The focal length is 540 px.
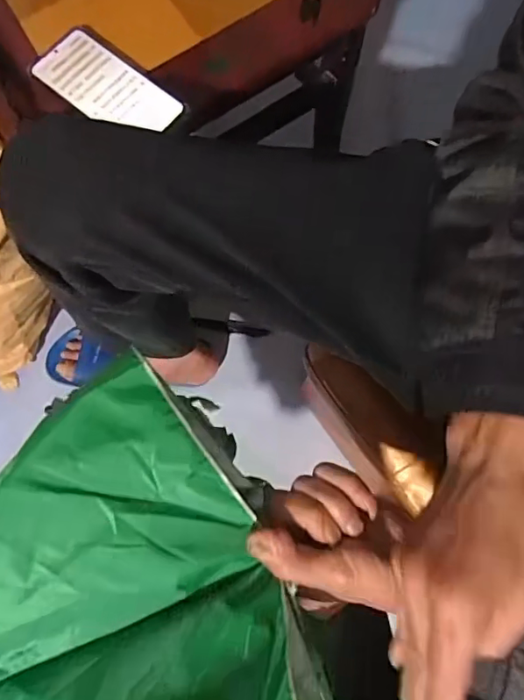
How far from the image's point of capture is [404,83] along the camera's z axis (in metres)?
1.05

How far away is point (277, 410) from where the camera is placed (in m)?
0.89

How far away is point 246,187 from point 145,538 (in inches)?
10.03

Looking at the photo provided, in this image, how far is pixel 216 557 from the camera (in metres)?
0.35

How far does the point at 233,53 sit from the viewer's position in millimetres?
559

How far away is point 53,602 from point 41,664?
3.9cm

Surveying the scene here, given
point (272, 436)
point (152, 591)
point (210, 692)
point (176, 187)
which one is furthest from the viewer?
point (272, 436)

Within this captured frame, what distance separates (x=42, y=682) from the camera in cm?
32.7

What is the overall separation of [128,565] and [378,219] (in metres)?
0.30

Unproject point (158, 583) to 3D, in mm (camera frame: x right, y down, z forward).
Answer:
(-66, 148, 345)

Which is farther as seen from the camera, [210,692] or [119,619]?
[119,619]

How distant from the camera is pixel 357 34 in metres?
0.63

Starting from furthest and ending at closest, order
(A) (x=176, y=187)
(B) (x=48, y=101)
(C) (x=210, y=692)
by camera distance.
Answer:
(B) (x=48, y=101)
(A) (x=176, y=187)
(C) (x=210, y=692)

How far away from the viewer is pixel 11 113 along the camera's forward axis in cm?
53.0

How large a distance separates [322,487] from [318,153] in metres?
0.27

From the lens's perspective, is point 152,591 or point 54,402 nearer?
point 152,591

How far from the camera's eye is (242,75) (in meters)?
0.56

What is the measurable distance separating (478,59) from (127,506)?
1110 mm

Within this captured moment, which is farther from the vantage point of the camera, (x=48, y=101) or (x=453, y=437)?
(x=48, y=101)

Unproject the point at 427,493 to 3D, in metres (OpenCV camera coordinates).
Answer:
(0.165, 0.143, 0.540)

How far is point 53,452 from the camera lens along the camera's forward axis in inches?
13.16

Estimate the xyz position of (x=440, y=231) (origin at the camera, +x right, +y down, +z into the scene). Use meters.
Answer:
(0.129, -0.086, 0.388)

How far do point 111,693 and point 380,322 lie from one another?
30.7cm
